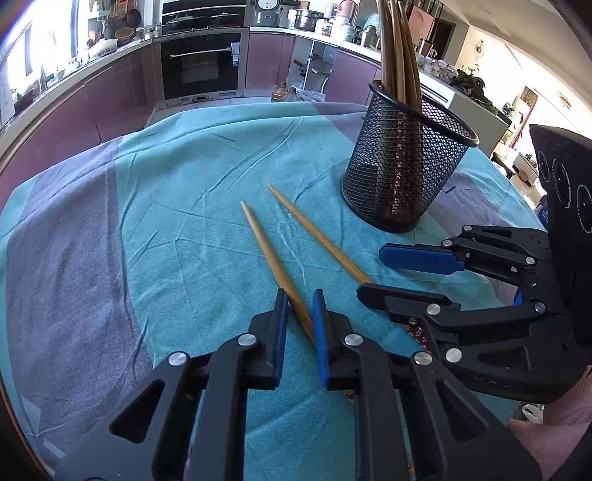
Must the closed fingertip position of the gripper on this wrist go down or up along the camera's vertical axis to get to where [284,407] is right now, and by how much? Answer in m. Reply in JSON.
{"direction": "down", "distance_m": 0.045}

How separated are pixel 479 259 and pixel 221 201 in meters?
0.177

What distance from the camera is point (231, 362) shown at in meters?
0.063

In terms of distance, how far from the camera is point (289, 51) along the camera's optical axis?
151.8 centimetres

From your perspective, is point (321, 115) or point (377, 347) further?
point (321, 115)

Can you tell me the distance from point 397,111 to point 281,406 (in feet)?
0.532

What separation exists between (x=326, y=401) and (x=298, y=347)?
0.105 ft

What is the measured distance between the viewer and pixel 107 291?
98mm

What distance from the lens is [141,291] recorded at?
0.343 feet

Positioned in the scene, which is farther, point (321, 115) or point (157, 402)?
point (321, 115)

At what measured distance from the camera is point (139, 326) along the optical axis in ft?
0.306

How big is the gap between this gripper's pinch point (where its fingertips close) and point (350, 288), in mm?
32

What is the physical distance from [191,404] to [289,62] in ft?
7.222

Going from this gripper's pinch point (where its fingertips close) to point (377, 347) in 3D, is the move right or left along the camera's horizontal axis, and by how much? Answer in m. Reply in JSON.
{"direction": "right", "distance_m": 0.027}

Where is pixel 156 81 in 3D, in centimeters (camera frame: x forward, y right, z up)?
(137.9, -126.9, 141.8)

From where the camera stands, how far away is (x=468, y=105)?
0.501 m

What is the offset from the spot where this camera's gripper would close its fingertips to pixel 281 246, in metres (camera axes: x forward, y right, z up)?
(0.009, -0.010, 0.031)

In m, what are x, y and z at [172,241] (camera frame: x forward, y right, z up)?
(0.127, -0.078, -0.001)

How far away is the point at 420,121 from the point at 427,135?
0.038 feet

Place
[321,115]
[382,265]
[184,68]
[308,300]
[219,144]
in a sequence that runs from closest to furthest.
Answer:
[308,300] < [382,265] < [219,144] < [321,115] < [184,68]

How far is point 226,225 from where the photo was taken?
141mm

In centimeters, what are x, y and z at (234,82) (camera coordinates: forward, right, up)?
(172.9, -60.7, 149.0)

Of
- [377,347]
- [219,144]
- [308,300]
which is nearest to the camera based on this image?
[377,347]

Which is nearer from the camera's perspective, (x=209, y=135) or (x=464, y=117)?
(x=209, y=135)

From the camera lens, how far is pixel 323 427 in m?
0.082

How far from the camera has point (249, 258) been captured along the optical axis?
13.1 centimetres

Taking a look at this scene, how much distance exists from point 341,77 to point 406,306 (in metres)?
1.271
